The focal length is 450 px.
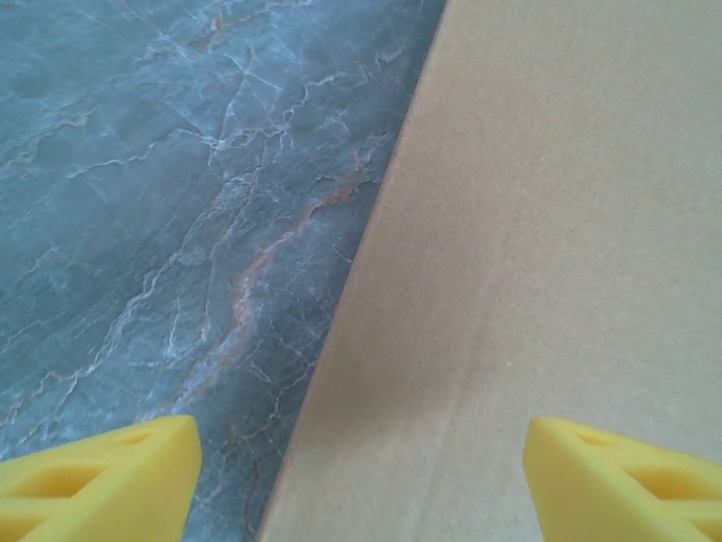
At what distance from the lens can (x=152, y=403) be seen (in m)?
0.167

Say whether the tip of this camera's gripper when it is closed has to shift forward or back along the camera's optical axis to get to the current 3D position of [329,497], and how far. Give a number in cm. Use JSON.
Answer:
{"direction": "forward", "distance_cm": 3.3}

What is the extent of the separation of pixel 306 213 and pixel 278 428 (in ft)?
0.283

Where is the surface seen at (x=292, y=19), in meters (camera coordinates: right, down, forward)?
(-0.027, -0.110, 0.193)

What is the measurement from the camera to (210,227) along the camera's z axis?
17.7 centimetres

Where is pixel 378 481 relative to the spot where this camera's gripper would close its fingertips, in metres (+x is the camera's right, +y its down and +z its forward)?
(0.005, 0.026, 0.035)

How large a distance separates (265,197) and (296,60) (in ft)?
0.204

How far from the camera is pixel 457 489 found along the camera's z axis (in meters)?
0.131

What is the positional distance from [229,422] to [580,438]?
0.428 ft

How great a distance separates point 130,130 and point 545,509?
188 millimetres

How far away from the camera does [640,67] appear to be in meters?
0.159

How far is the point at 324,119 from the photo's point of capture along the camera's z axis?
190mm

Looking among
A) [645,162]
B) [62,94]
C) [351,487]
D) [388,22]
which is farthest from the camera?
[388,22]

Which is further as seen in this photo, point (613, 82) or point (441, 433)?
point (613, 82)

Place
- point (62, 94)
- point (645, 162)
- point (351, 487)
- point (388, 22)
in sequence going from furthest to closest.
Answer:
point (388, 22) > point (62, 94) > point (645, 162) > point (351, 487)

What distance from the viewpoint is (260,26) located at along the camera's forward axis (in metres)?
0.190

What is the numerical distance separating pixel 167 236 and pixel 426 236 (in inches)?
4.04

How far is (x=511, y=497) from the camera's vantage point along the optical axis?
0.132 m

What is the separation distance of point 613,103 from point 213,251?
0.517ft

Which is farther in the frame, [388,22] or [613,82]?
[388,22]

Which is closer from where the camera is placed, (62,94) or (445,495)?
(445,495)

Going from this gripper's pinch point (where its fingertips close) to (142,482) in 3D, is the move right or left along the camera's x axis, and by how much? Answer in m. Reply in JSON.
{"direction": "left", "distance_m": 0.036}

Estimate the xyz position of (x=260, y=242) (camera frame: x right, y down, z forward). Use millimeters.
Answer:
(-39, -12, 180)

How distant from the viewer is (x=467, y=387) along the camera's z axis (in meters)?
0.136

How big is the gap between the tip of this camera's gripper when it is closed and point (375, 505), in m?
0.047

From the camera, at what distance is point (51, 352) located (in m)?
0.163

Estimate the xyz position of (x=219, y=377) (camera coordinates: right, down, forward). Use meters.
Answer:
(-0.053, 0.041, 0.171)
